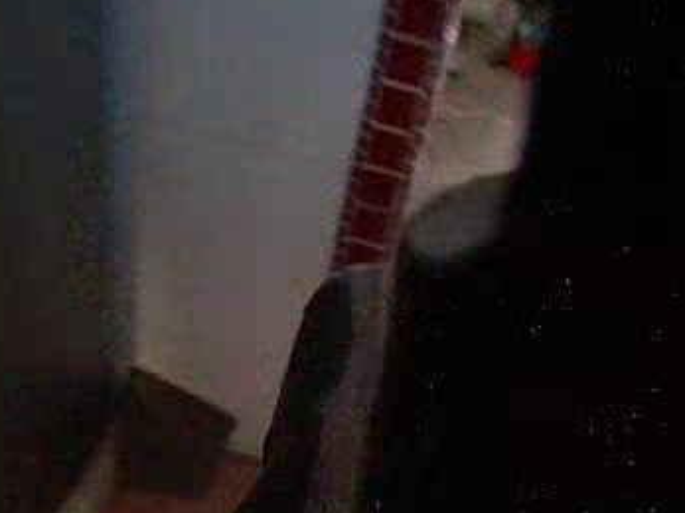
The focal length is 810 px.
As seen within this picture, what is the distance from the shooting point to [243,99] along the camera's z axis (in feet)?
2.981

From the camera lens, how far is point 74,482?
1063 mm

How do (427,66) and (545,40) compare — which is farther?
(427,66)

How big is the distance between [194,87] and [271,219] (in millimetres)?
171

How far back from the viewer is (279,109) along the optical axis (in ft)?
2.981

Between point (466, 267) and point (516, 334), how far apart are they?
0.044 ft

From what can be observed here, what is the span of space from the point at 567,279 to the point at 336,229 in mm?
900

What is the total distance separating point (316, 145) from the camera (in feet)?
3.018

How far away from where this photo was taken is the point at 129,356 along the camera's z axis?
3.628 ft

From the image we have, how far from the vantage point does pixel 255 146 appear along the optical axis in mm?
932

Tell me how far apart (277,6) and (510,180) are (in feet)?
2.700

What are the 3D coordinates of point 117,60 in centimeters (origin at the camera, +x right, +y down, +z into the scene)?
(-24.2, -21.0, 91.1)

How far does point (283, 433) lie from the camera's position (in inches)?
2.99

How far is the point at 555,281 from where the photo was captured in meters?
0.060

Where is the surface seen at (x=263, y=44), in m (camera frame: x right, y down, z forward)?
(-0.082, -0.220, 0.877)

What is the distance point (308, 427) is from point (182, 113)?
88.7cm

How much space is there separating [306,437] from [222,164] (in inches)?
35.25

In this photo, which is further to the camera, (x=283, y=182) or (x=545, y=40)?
(x=283, y=182)

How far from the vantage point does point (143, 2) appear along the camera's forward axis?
87.5 cm

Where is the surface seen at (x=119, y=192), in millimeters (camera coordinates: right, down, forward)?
(-264, -74, 986)
